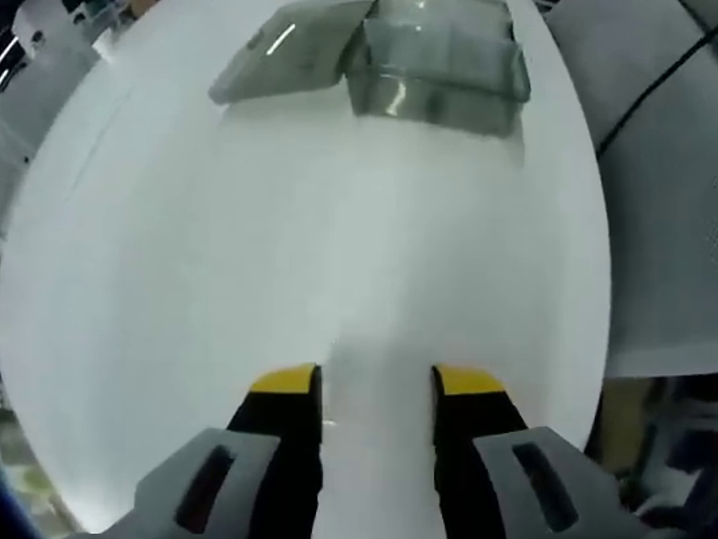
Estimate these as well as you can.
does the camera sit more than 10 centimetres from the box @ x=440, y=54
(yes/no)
Yes.

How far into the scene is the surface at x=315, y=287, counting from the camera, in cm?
About 15.7 centimetres.

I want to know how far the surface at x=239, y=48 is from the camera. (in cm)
About 23.1 centimetres.

